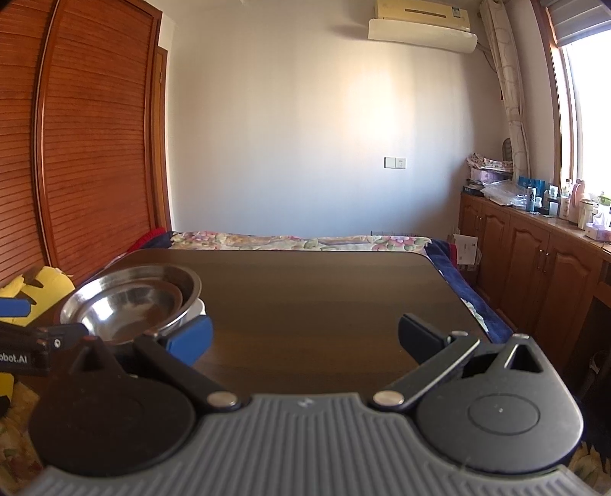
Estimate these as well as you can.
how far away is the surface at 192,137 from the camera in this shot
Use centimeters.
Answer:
216 centimeters
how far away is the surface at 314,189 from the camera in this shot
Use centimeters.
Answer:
221 centimeters
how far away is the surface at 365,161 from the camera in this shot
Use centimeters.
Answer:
209 centimeters
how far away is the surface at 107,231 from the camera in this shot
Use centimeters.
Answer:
102 centimeters
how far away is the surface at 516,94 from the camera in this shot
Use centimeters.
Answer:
139 centimeters
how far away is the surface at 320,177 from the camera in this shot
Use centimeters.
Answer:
217 centimeters
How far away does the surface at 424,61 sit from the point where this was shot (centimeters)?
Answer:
177 centimeters
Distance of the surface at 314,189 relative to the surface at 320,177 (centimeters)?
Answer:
11 centimeters
